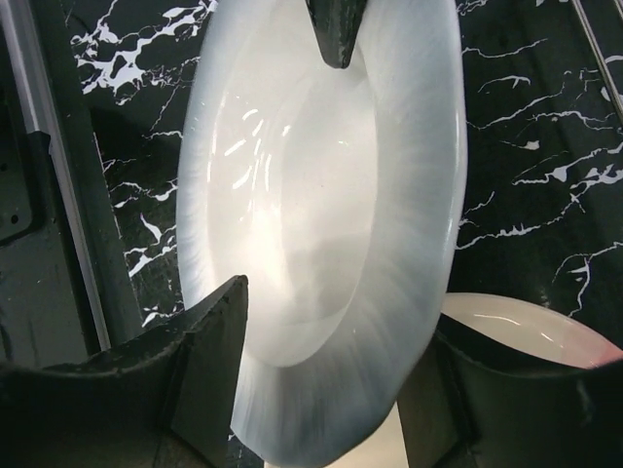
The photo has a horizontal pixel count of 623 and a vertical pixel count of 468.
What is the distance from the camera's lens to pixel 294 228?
173 mm

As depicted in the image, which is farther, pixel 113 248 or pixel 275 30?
pixel 113 248

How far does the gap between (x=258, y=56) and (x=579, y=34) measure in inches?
6.98

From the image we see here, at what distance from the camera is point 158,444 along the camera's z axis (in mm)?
68

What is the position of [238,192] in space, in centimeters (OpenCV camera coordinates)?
(-3.8, -2.3, 19.1)

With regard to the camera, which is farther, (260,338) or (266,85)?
(266,85)

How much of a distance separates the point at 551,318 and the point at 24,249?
0.334 m

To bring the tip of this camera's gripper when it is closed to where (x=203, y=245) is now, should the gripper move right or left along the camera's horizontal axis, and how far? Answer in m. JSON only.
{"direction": "left", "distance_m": 0.055}

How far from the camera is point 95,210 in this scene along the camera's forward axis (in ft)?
0.880

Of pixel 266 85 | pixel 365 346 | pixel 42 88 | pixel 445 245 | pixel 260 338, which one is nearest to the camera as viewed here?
pixel 445 245

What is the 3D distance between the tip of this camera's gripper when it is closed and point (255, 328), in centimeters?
3.2

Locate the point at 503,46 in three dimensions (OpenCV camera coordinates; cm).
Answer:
(10.8, -11.0, 21.6)

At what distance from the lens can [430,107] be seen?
80 millimetres

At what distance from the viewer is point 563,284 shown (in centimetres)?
19.8

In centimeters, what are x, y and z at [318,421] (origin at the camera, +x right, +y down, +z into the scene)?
(0.1, 5.4, 11.1)

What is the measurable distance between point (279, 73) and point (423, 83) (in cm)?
11.4

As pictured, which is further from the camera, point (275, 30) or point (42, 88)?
point (42, 88)

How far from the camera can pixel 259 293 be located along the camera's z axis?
0.560ft

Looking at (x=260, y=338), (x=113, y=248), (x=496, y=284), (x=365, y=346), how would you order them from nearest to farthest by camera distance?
(x=365, y=346) < (x=260, y=338) < (x=496, y=284) < (x=113, y=248)

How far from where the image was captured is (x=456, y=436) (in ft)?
0.223

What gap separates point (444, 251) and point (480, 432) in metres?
0.033

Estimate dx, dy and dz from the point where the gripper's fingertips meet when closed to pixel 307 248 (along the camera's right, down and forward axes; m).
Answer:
(-0.002, -0.015, 0.016)

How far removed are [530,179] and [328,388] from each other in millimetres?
167

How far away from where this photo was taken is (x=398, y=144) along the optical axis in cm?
8.8

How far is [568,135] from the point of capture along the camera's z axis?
205 mm

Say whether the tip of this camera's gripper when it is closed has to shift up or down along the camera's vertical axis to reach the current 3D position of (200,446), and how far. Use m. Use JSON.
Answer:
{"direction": "down", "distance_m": 0.030}

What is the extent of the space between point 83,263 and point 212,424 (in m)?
0.218
